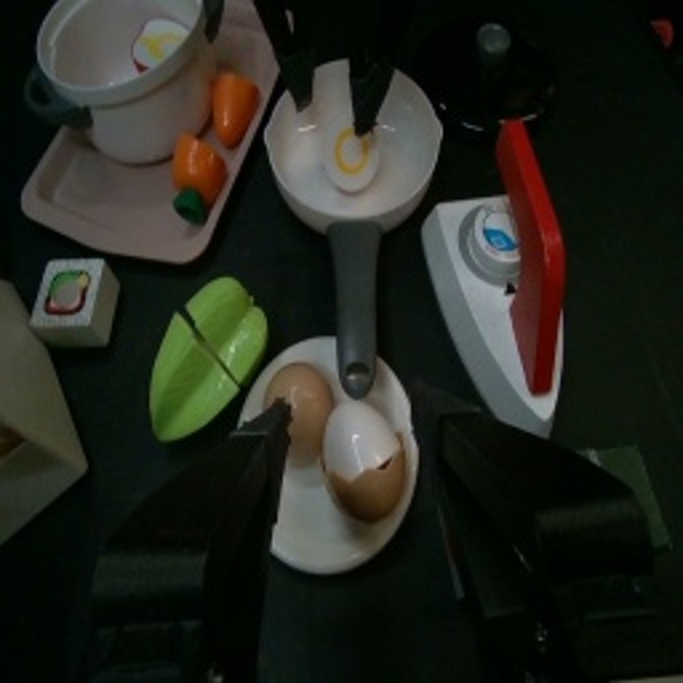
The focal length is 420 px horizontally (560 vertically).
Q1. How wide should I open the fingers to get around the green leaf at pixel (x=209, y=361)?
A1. 50 mm.

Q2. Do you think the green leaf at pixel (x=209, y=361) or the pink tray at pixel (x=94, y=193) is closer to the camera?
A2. The green leaf.

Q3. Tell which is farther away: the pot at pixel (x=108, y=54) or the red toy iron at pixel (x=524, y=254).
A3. The pot.

